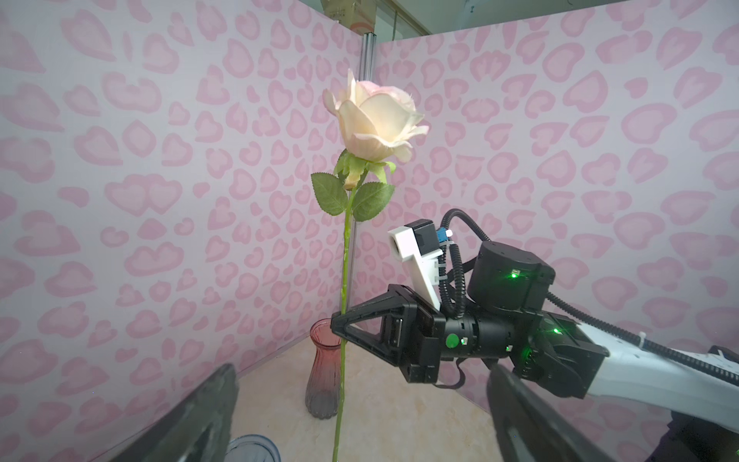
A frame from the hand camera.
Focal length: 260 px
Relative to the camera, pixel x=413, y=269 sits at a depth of 0.281 meters.
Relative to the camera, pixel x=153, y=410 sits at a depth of 0.612 meters.
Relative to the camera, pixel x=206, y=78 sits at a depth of 0.548 meters.
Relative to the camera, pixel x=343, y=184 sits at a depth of 0.243 meters.
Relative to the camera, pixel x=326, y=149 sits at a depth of 0.831 meters.
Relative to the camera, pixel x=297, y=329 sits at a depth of 0.923 meters.
